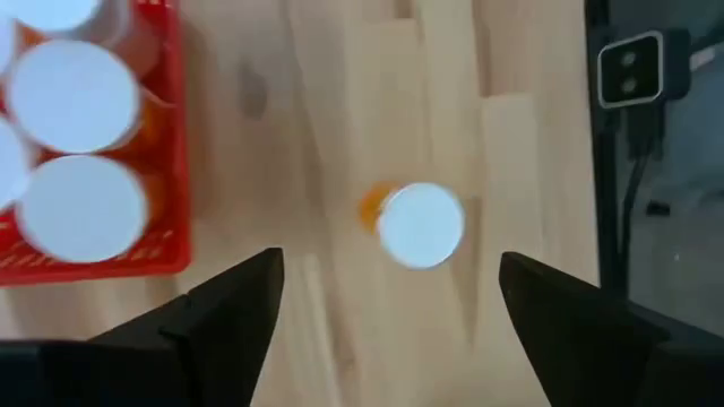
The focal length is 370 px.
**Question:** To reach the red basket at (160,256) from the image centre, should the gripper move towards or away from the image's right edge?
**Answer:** Away from.

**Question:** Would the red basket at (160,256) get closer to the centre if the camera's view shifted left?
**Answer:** Yes.

